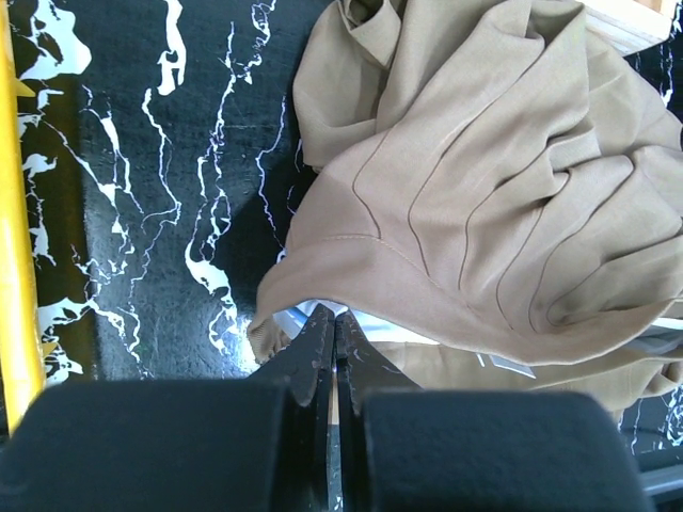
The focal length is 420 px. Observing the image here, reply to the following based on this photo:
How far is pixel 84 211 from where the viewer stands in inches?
8.66

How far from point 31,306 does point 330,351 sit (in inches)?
6.14

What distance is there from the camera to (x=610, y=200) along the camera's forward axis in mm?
271

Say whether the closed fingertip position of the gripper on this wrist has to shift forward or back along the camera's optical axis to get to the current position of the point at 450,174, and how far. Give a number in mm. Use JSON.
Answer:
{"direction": "forward", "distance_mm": 87}

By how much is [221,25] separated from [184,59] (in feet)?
0.097

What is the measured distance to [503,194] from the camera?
0.824 feet

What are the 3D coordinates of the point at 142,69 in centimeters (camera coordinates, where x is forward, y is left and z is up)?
(22.2, 10.8, 10.2)

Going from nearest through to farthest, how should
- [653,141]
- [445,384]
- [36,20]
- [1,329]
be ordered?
[1,329] → [36,20] → [445,384] → [653,141]

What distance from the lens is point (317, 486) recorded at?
0.071 m

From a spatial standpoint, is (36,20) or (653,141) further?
(653,141)

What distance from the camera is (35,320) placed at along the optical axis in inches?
7.27

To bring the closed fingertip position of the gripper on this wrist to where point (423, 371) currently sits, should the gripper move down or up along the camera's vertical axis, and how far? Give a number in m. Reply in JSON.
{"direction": "down", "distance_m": 0.051}

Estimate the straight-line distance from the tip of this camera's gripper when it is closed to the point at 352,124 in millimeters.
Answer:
128

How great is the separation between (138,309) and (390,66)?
0.657ft

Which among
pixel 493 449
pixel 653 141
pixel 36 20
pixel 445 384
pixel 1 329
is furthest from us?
pixel 653 141

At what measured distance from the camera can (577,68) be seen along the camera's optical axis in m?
0.251

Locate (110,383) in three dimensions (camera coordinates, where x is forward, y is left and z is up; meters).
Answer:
(0.034, 0.019, -0.010)

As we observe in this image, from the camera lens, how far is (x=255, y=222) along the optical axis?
0.256 m

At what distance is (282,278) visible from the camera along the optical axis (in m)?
0.167

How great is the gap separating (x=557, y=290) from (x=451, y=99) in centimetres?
14.6

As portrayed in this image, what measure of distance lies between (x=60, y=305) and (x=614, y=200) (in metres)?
0.340

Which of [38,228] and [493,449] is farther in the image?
[38,228]

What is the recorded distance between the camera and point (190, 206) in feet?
0.787

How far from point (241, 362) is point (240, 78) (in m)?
0.172

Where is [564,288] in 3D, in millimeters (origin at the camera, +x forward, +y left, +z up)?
(278, -148, -19)

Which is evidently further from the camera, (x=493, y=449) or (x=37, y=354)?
(x=37, y=354)

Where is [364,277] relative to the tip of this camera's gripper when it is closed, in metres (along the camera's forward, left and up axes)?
(0.019, -0.010, 0.012)
